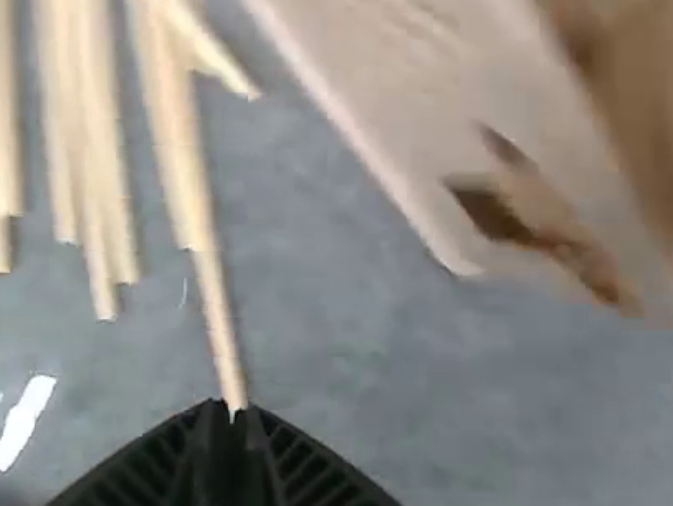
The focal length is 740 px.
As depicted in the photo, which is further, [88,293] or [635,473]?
[635,473]

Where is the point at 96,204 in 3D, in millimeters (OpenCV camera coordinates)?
(-81, -17, 249)

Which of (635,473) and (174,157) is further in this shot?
(635,473)

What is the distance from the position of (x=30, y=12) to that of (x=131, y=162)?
0.06 m

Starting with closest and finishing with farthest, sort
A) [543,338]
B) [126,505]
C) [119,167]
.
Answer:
1. [126,505]
2. [119,167]
3. [543,338]

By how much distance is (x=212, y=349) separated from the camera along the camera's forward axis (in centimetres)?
26.1

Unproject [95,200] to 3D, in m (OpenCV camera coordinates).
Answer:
(-0.081, -0.018, 0.249)

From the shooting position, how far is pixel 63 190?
24.8cm

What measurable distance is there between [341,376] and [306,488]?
16.3 centimetres

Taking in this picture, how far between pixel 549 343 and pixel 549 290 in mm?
20

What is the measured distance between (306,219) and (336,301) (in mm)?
31

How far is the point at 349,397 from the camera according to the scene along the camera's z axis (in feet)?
0.89

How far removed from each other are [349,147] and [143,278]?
8.5 centimetres

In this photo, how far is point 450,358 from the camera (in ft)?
0.90

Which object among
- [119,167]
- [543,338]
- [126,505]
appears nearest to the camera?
[126,505]

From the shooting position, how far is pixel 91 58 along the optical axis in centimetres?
24.6

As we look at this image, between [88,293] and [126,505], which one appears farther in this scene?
[88,293]

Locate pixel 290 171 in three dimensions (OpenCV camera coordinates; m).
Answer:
(-0.016, -0.028, 0.261)

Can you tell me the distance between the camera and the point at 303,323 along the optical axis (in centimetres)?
26.6

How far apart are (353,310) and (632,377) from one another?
0.11 meters

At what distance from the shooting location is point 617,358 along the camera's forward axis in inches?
11.18

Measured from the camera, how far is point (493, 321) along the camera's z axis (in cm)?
27.6

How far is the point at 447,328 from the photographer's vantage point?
27.4cm
